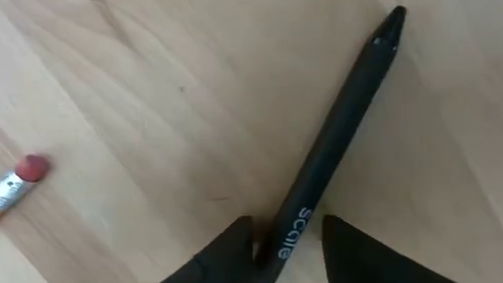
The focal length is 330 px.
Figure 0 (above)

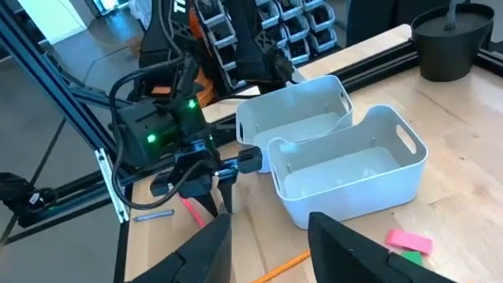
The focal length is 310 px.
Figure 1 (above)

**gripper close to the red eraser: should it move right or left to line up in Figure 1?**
right

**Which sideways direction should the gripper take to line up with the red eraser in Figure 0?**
left

